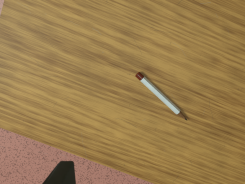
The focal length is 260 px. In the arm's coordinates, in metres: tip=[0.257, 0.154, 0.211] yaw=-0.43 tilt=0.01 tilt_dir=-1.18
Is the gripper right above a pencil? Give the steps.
Pencil: pixel (159, 94)
Where the gripper would land: (153, 81)
Offset right in the image ≈ 0.010 m
Offset up in the image ≈ -0.020 m
Image right, in the arm's axes = (cos(yaw), sin(yaw)) = (cos(-0.43), sin(-0.43)) = (0.909, -0.417)
Image up, in the arm's axes = (-sin(yaw), cos(yaw)) = (0.417, 0.909)
Move = offset right × image right + offset up × image up = 0.010 × (0.909, -0.417) + (-0.020) × (0.417, 0.909) = (0.001, -0.022) m
New position = tip + move = (0.257, 0.154) + (0.001, -0.022) = (0.258, 0.132) m
Length of the move = √(0.001² + (-0.022)²) = 0.022 m
Lined up (within 0.02 m)? 0.022 ≥ 0.02, so no
